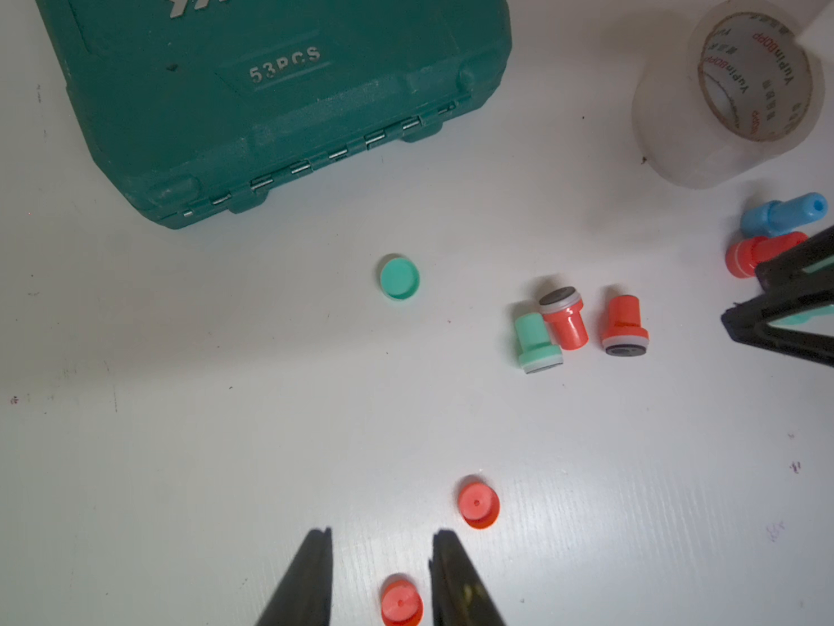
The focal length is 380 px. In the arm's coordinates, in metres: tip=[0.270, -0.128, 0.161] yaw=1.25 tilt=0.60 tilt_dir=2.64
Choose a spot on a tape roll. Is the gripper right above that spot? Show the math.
Tape roll: at (746, 82)
Spot straight below the gripper: (353, 450)
Gap right in the picture ≈ 0.279 m
Gap up in the picture ≈ 0.242 m
Picture right, in the arm's axes = (cos(yaw), sin(yaw)) = (cos(1.25), sin(1.25)) = (0.315, 0.949)
Picture up, in the arm's axes = (-sin(yaw), cos(yaw)) = (-0.949, 0.315)
Move = gap right × picture right + gap up × picture up = 0.279 × (0.315, 0.949) + 0.242 × (-0.949, 0.315) = (-0.142, 0.341) m
Target = tip + move = (0.270, -0.128) + (-0.142, 0.341) = (0.128, 0.213) m
Length of the move = √((-0.142)² + 0.341²) = 0.369 m
Lined up (within 0.02 m)? 0.369 ≥ 0.02, so no
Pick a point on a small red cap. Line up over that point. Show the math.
Small red cap: at (401, 600)
Spot straight below the gripper: (353, 450)
Gap right in the picture ≈ 0.030 m
Gap up in the picture ≈ -0.088 m
Picture right, in the arm's axes = (cos(yaw), sin(yaw)) = (cos(1.25), sin(1.25)) = (0.315, 0.949)
Picture up, in the arm's axes = (-sin(yaw), cos(yaw)) = (-0.949, 0.315)
Move = gap right × picture right + gap up × picture up = 0.030 × (0.315, 0.949) + (-0.088) × (-0.949, 0.315) = (0.093, 0.001) m
Target = tip + move = (0.270, -0.128) + (0.093, 0.001) = (0.363, -0.127) m
Length of the move = √(0.093² + 0.001²) = 0.093 m
Already lined up (within 0.02 m)? 0.093 ≥ 0.02, so no
